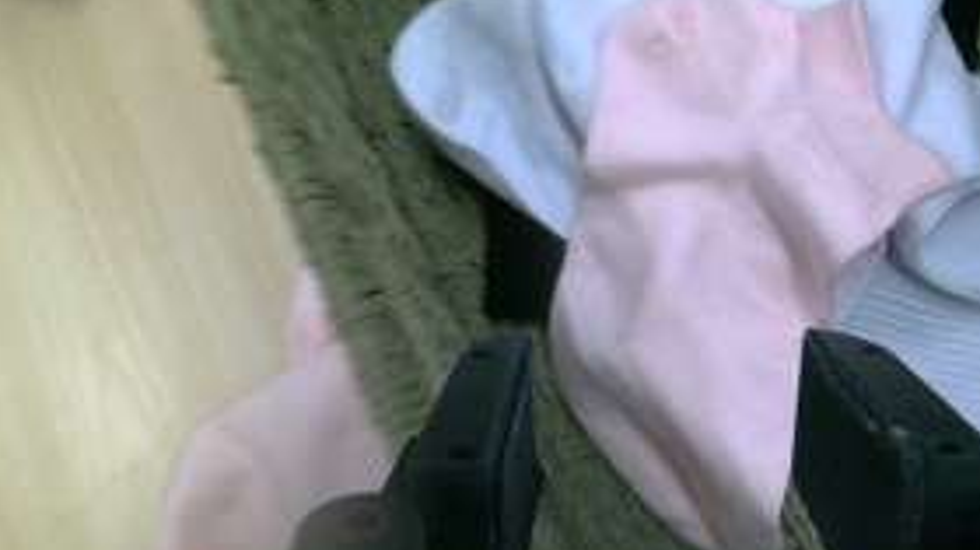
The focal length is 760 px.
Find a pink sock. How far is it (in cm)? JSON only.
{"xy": [757, 173], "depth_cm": 19.7}
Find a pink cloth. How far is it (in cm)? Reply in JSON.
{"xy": [288, 450], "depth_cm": 22.6}
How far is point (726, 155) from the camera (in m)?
0.20
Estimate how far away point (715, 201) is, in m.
0.20
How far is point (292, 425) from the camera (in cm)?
22.6
